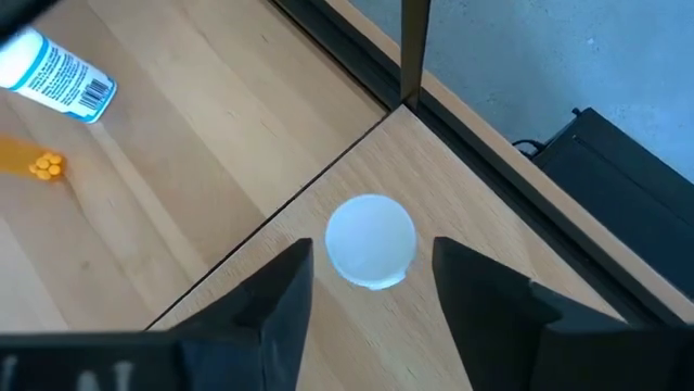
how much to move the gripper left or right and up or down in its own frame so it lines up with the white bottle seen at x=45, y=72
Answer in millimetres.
The gripper should go 191 millimetres left and 53 millimetres up.
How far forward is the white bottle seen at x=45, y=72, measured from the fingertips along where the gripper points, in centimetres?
I'd say 12.3 centimetres.
